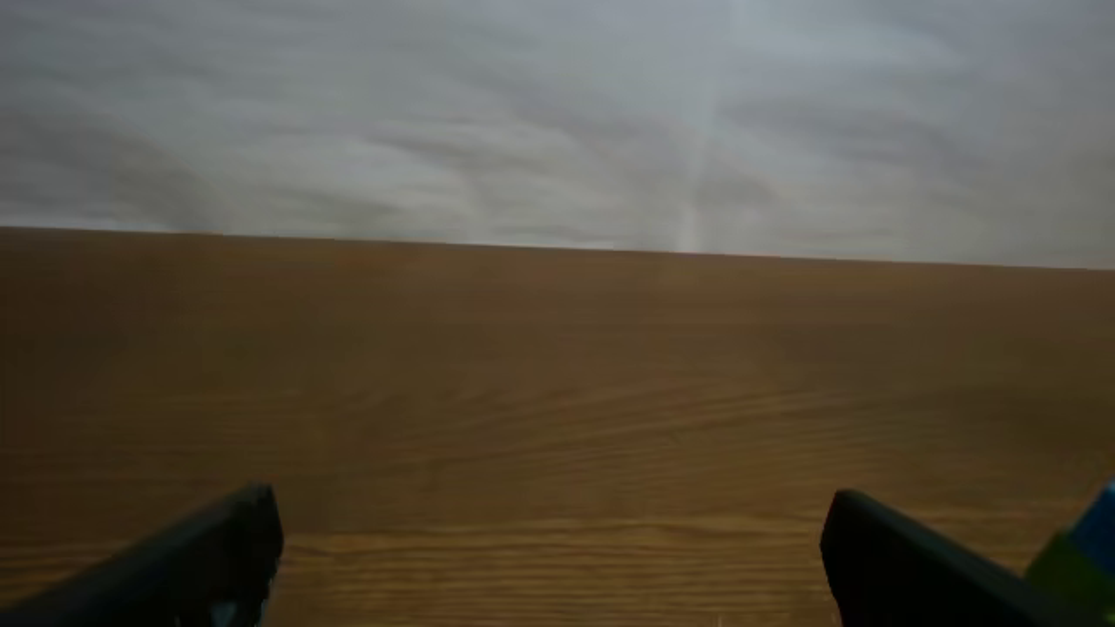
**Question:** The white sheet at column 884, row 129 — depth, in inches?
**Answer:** 25 in or so.

